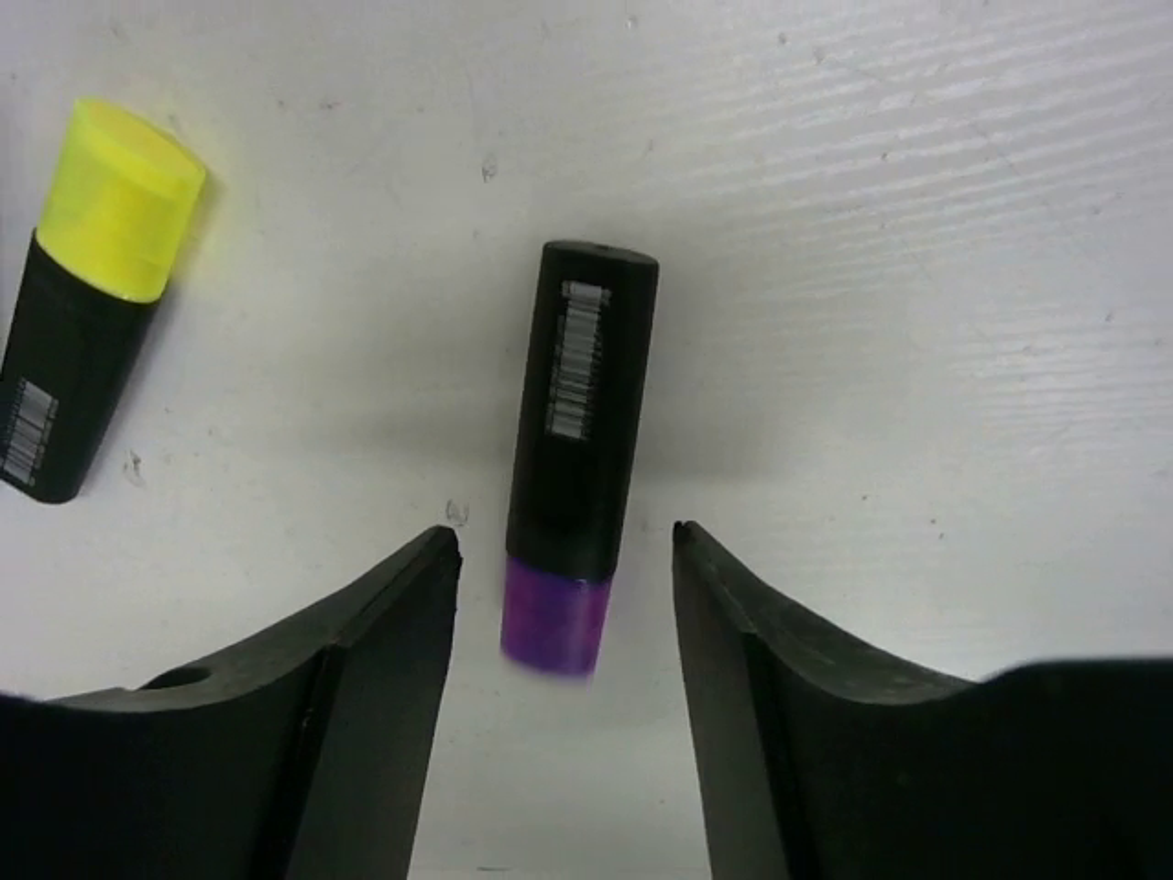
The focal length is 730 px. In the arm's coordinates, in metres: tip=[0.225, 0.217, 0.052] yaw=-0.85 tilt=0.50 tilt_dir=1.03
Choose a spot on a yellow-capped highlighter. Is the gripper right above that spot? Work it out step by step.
Yellow-capped highlighter: at (123, 193)
Going straight down, the gripper lands at: (571, 522)
Error right in the image ~ -0.088 m
Error up in the image ~ 0.068 m
Image right, in the arm's axes = (cos(yaw), sin(yaw)) = (cos(-0.85), sin(-0.85)) = (0.660, -0.751)
Image up, in the arm's axes = (-sin(yaw), cos(yaw)) = (0.751, 0.660)
Move = error right * image right + error up * image up = -0.088 * (0.660, -0.751) + 0.068 * (0.751, 0.660) = (-0.007, 0.111) m
New position = tip + move = (0.225, 0.217) + (-0.007, 0.111) = (0.218, 0.328) m
Length of the move = sqrt((-0.007)**2 + 0.111**2) = 0.111 m
Lined up (within 0.02 m)? 0.111 >= 0.02, so no
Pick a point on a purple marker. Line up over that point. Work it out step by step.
Purple marker: at (596, 292)
Going straight down, the gripper lands at: (571, 522)
Error right in the image ~ 0.005 m
Error up in the image ~ 0.049 m
Image right, in the arm's axes = (cos(yaw), sin(yaw)) = (cos(-0.85), sin(-0.85)) = (0.660, -0.751)
Image up, in the arm's axes = (-sin(yaw), cos(yaw)) = (0.751, 0.660)
Move = error right * image right + error up * image up = 0.005 * (0.660, -0.751) + 0.049 * (0.751, 0.660) = (0.040, 0.029) m
New position = tip + move = (0.225, 0.217) + (0.040, 0.029) = (0.265, 0.246) m
Length of the move = sqrt(0.040**2 + 0.029**2) = 0.049 m
Lined up to begin with (within 0.02 m)? 0.049 >= 0.02, so no
